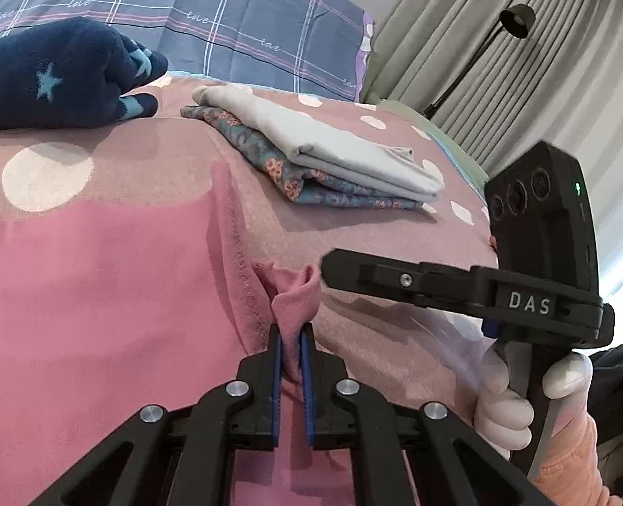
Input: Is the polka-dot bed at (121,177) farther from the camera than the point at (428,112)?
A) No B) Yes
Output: A
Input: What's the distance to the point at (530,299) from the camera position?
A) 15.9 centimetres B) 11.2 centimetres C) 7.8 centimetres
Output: C
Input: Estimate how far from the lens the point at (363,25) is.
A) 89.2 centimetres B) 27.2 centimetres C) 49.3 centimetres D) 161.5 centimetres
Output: A
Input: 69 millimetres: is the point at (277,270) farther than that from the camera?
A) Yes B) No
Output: A
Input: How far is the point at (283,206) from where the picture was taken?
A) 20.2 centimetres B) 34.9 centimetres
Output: A
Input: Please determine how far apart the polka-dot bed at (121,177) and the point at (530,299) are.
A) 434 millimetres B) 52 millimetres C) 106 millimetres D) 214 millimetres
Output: D
